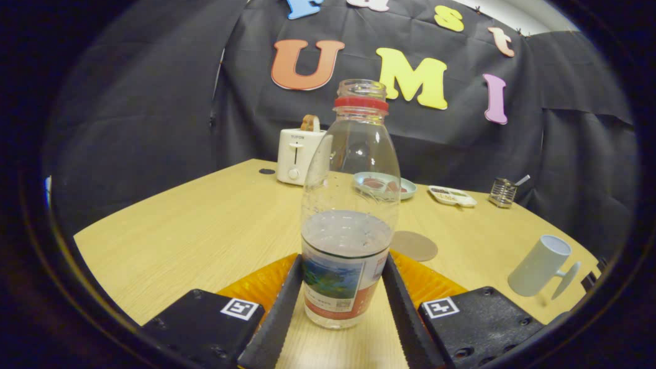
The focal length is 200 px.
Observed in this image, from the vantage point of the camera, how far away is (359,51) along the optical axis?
711 mm

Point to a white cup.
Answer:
(539, 264)

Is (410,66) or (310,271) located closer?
(310,271)

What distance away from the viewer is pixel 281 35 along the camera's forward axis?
703mm

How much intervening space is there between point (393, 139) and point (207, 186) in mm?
704

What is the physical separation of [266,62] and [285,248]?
0.887m

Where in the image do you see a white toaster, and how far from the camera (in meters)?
(298,156), 0.526 meters

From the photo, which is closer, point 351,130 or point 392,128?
point 351,130

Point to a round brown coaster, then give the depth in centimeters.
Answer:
(413, 246), 32.2 centimeters

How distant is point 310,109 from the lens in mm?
777

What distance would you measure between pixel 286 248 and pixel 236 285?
0.211 m

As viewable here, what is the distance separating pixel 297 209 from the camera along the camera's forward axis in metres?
0.432

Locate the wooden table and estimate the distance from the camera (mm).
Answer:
[199,238], 283 mm

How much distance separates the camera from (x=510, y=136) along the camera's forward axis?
0.720 meters

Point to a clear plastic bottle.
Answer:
(348, 207)

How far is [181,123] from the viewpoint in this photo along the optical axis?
0.655m

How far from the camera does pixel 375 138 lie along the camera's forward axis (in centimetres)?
10.8

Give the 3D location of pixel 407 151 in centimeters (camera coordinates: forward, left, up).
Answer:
(79.5, -33.3, 15.9)

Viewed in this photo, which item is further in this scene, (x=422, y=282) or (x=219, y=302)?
(x=422, y=282)

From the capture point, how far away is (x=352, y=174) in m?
0.104

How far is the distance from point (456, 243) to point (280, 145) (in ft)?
1.642

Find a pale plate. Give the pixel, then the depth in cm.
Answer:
[384, 185], 10.7 cm

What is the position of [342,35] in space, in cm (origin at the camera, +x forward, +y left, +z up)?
(69.4, -5.2, 78.7)
